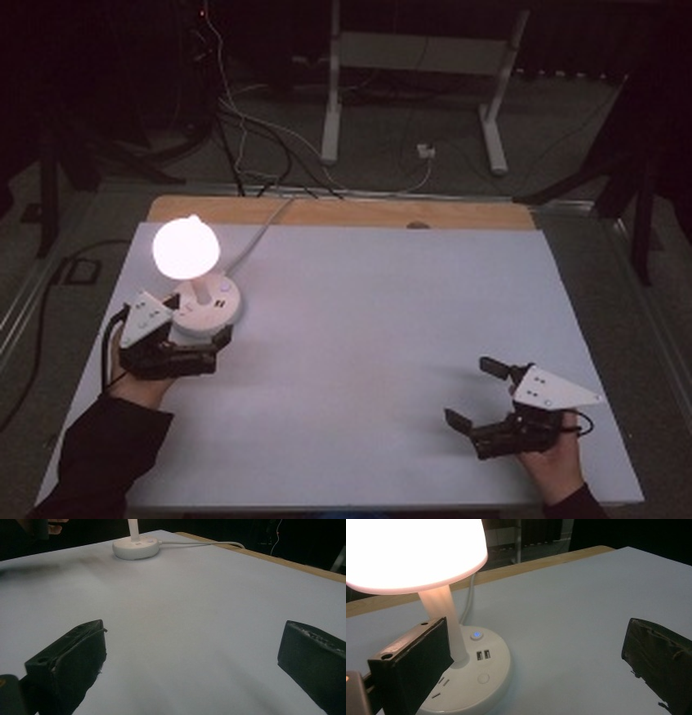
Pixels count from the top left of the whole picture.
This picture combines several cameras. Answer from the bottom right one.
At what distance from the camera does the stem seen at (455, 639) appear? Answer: About 167 mm from the camera.
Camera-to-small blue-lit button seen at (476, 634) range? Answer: The depth is 224 mm.
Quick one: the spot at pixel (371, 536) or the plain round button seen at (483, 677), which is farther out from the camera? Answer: The plain round button seen at (483, 677) is farther.
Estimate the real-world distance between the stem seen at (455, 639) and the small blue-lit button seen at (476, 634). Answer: I'd say 58 mm.
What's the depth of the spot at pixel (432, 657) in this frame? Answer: 76 mm from the camera.
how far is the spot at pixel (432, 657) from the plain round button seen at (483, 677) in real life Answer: I'd say 113 mm.
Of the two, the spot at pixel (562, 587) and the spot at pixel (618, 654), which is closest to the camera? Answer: The spot at pixel (618, 654), by the look of it.
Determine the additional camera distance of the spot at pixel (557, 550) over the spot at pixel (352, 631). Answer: Around 1862 mm deeper.
